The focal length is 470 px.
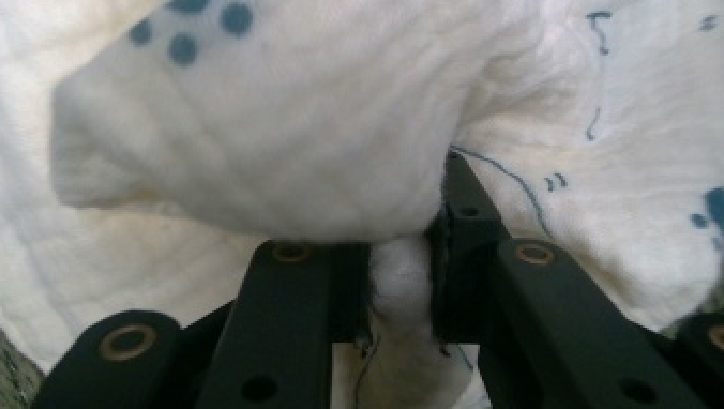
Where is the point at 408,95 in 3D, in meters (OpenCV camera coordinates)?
(0.008, -0.019, 0.082)

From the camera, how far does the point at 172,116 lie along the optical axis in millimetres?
74

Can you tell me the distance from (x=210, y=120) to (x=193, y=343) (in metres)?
0.034

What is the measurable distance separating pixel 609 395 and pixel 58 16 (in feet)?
0.456

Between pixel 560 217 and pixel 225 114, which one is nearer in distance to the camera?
pixel 225 114

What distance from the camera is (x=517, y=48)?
3.69 inches

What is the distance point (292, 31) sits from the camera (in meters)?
0.073

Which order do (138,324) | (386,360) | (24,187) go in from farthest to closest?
(24,187) → (386,360) → (138,324)

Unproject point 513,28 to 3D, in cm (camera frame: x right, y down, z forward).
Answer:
(3.0, -3.5, 9.2)

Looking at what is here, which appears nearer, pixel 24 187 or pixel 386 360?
pixel 386 360

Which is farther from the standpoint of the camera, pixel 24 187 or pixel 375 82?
pixel 24 187

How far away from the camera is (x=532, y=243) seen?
3.18 inches

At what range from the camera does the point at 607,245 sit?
0.100m

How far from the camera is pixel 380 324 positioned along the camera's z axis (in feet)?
0.310

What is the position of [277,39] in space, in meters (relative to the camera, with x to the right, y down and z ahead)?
(-0.013, -0.026, 0.072)

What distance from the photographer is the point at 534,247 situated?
79mm

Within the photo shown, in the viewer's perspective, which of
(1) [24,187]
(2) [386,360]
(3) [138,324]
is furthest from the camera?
(1) [24,187]

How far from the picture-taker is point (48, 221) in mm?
113

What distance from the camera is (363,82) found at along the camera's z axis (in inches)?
3.06

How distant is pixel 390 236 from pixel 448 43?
0.037m

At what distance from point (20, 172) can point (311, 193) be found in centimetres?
8.9

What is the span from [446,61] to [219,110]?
0.042 m
